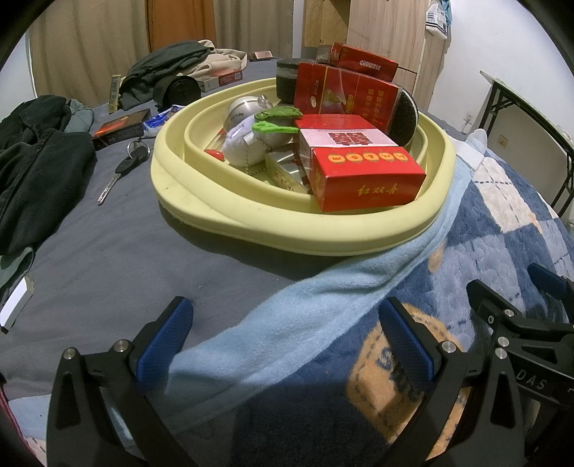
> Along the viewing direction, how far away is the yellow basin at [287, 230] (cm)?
Approx. 9.2 centimetres.
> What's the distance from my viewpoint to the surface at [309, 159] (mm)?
Approx. 109 millimetres.
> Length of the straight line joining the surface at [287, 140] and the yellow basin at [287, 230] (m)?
Approx. 0.074 metres.
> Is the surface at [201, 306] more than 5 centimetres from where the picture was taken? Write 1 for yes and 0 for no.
1
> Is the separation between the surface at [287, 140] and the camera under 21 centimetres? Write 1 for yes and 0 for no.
1
